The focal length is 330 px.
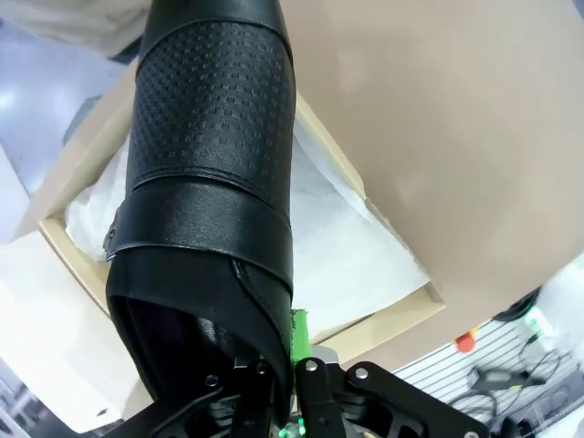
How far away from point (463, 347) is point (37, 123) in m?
2.187

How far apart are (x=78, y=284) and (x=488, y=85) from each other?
2.355ft

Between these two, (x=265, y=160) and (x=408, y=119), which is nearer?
(x=265, y=160)

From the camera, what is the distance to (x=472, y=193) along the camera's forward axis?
1.230 ft

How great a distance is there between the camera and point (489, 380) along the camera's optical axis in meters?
0.597

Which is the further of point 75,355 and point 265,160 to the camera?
point 75,355

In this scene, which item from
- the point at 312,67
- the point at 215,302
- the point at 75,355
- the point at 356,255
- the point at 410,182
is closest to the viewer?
the point at 215,302

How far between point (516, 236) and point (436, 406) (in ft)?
1.340

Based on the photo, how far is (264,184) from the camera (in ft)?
0.356

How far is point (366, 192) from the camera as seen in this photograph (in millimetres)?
393

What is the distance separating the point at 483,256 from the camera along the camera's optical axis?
402 millimetres

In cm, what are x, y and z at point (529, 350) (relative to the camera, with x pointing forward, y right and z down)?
(57.1, 54.0, 27.7)

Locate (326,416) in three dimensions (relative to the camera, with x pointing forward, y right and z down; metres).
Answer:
(0.080, 0.010, 0.051)

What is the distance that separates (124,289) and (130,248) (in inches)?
0.49

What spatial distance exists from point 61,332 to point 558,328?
867 mm

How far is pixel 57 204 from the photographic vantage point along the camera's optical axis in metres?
0.337

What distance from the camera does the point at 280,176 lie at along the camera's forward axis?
4.61 inches

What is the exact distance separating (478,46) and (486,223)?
22.7 cm

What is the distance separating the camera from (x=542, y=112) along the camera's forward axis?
32.0 centimetres

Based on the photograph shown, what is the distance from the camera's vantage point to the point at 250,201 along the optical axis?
0.337 feet

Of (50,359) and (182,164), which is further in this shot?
(50,359)

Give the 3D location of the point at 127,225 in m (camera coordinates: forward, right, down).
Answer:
(0.096, -0.051, -0.001)

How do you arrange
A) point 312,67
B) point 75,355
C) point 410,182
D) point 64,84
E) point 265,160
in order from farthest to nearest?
point 64,84 > point 75,355 > point 410,182 > point 312,67 > point 265,160
